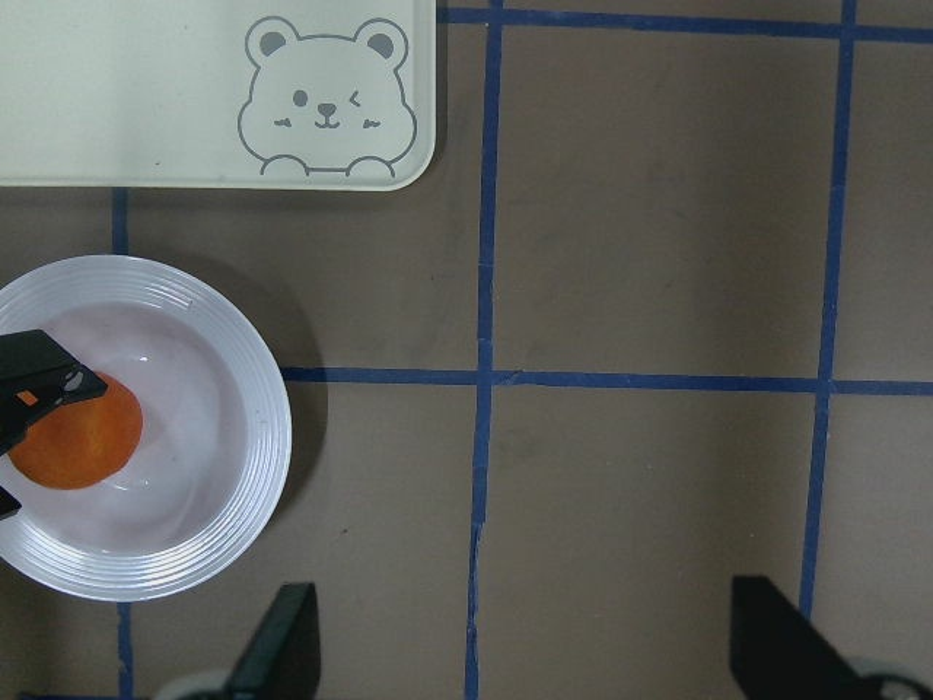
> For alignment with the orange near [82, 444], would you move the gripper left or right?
My answer: left.
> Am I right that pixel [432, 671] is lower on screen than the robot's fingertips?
Yes.
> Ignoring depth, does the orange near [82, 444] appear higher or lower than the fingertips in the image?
In the image, the orange near [82, 444] appears higher than the fingertips.
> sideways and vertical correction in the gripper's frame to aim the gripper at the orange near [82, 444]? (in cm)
To line the gripper up with the orange near [82, 444] in its own frame, it should move 24.0 centimetres left and 2.4 centimetres down.
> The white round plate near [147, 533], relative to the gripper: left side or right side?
I'm going with left.
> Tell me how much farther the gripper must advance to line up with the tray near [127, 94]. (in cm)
30.0 centimetres along the approach axis.
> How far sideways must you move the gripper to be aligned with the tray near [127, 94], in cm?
My estimate is 23.5 centimetres left.
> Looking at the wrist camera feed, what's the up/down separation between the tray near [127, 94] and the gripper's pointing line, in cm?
The tray near [127, 94] is 19.2 centimetres up.
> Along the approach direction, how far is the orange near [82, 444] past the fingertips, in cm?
The orange near [82, 444] is 23.5 centimetres ahead.
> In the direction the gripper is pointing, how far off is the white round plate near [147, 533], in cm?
28.6 centimetres forward.
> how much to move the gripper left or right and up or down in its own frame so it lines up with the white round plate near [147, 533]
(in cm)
It's 22.9 centimetres left and 9.8 centimetres down in the gripper's frame.
